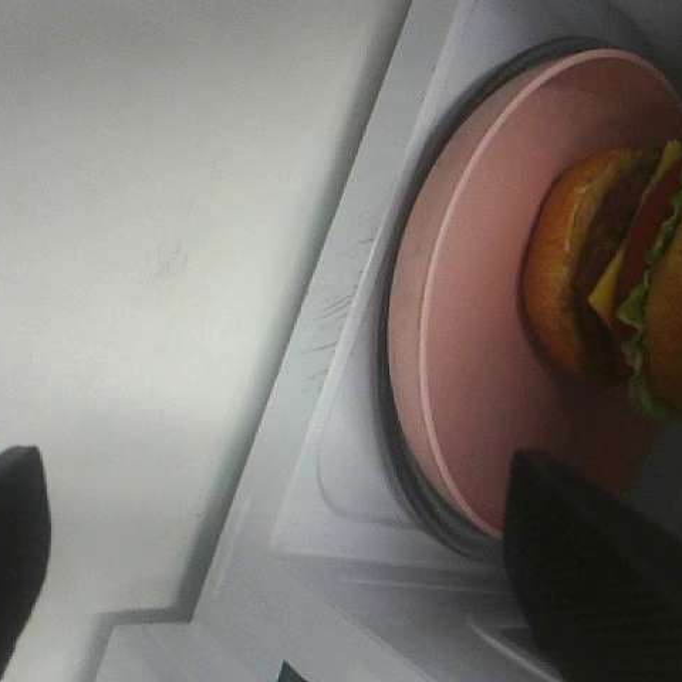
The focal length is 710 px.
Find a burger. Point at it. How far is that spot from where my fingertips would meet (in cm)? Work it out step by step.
Where the fingertips would meet: at (280, 498), depth: about 12.0 cm
Burger: at (627, 280), depth: about 27.6 cm
Ahead = object depth - fingertip depth = 27.6 - 12.0 = 15.6 cm
Right of the fingertips: about 13.4 cm
Down from the fingertips: about -4.4 cm
Straight-line distance = sqrt(ahead^2 + right^2 + down^2) = sqrt(15.6^2 + 13.4^2 + (-4.4)^2) = 21.0 cm
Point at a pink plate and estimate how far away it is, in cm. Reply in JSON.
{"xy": [479, 397], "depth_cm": 31.2}
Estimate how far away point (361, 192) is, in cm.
28.5
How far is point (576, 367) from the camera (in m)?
0.314
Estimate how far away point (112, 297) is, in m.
0.263
